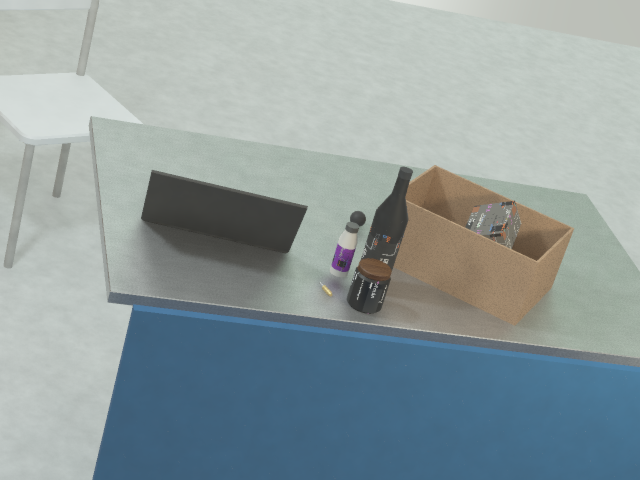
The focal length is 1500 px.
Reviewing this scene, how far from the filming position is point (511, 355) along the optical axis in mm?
2968

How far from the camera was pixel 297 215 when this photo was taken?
10.890 ft

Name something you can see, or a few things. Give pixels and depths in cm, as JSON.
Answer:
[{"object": "laptop", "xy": [222, 212], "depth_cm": 335.6}, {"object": "bottle", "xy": [345, 250], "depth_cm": 341.4}]

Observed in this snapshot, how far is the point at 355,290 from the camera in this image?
3313 millimetres

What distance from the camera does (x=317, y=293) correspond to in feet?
11.002

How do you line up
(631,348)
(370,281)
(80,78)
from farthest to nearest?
1. (80,78)
2. (631,348)
3. (370,281)

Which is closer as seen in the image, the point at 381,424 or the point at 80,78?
the point at 381,424

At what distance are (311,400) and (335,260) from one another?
0.572 m

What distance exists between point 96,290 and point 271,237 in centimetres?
140.2

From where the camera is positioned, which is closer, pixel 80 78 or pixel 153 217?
pixel 153 217

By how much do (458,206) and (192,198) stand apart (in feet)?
2.423

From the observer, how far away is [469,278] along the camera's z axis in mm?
3474

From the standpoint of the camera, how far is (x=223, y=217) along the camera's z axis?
3376 millimetres

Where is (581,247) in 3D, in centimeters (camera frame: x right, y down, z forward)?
(68.3, 2.0, 392.7)

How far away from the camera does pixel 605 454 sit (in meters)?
3.138

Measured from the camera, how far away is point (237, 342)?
2.832m

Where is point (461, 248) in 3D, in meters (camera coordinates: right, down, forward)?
(0.325, 0.020, 3.459)

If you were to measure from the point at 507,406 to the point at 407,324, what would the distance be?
38.8 cm
